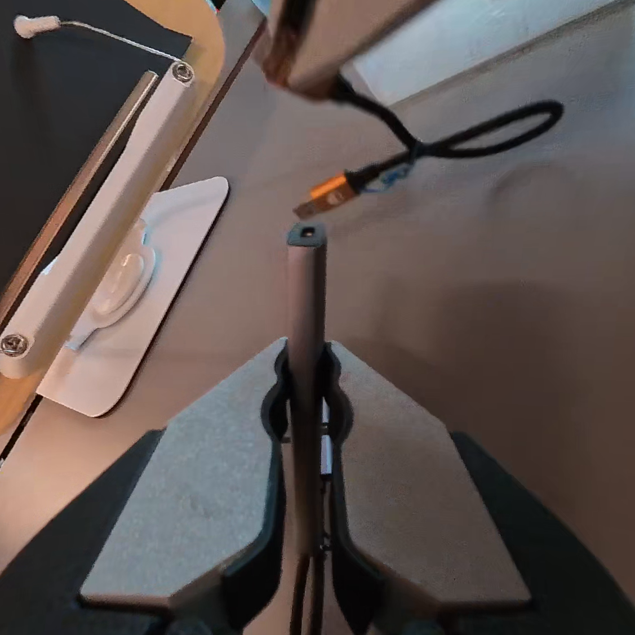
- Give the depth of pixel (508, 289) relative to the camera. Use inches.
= 7.7
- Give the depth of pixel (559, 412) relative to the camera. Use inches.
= 6.2
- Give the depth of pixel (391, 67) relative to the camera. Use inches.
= 11.9
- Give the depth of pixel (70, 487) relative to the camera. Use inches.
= 11.9
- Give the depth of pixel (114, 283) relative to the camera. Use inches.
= 16.2
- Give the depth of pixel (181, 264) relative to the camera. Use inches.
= 14.7
